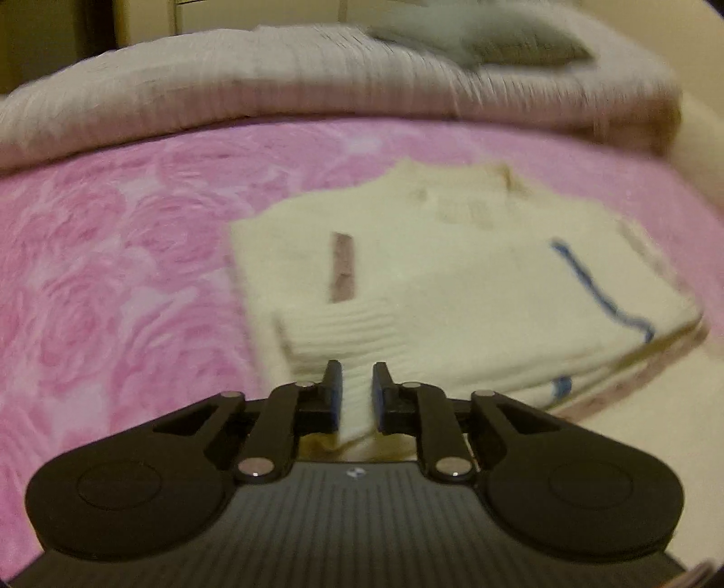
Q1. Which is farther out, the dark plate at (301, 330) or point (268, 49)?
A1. I don't see the dark plate anywhere in the frame.

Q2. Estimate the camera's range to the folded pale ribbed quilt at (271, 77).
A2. It's about 34 centimeters away.

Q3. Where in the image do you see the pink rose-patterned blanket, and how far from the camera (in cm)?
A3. (113, 271), 20 centimeters

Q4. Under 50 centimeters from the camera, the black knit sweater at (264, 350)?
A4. I don't see any black knit sweater in this image.

